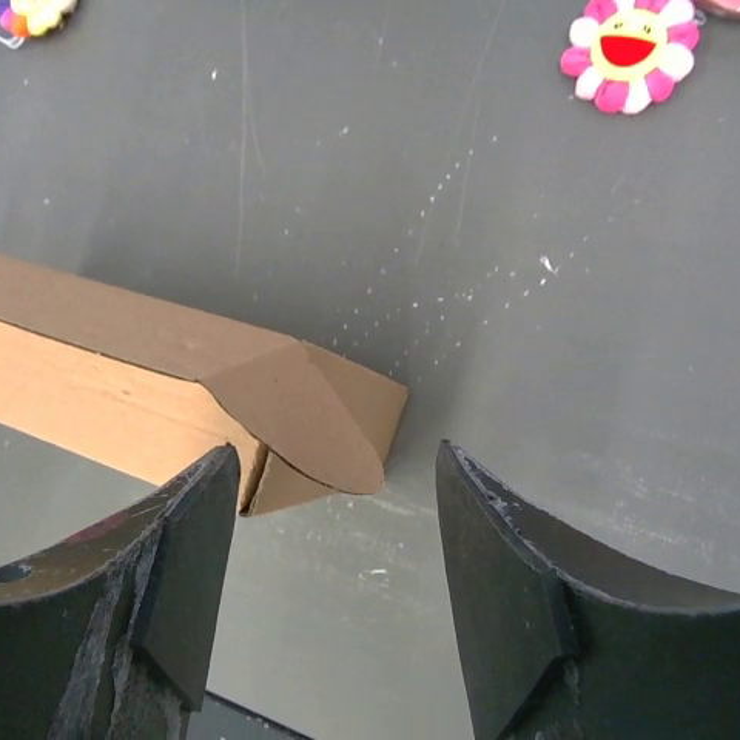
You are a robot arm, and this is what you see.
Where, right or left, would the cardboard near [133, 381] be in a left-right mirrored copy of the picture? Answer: Right.
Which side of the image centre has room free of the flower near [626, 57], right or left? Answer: Left.
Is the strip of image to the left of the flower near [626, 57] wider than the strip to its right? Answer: Yes.
